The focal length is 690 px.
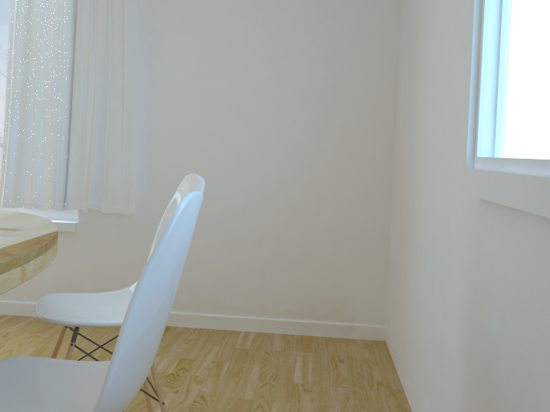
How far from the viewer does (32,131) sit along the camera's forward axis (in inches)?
143

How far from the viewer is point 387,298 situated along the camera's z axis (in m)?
3.68

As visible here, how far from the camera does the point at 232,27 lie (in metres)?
3.63

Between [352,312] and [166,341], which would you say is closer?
[166,341]

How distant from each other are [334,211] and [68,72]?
1.61 m

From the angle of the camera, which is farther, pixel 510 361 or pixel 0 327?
pixel 0 327

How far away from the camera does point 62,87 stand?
3.60 metres

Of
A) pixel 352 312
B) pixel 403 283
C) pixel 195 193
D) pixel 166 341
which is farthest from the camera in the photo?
pixel 352 312

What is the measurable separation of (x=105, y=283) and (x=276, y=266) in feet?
3.14

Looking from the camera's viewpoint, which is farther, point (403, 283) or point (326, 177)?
point (326, 177)

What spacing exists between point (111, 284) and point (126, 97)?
1.04m

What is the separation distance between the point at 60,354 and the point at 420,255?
171 centimetres

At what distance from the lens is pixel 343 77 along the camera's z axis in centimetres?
362

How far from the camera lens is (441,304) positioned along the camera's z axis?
2.20 m

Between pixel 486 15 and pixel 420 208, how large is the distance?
1.15 m

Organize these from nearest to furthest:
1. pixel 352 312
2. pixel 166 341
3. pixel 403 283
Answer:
pixel 403 283 < pixel 166 341 < pixel 352 312

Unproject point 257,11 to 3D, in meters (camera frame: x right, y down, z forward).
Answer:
(-0.09, -1.04, 3.62)

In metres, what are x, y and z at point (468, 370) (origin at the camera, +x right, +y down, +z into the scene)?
(0.50, 0.42, 1.82)

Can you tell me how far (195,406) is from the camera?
265 cm

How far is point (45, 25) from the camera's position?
360cm

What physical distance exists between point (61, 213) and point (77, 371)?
2394 millimetres

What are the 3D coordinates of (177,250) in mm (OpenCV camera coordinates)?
(-187, 85, 1303)

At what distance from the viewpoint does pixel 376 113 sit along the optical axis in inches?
143
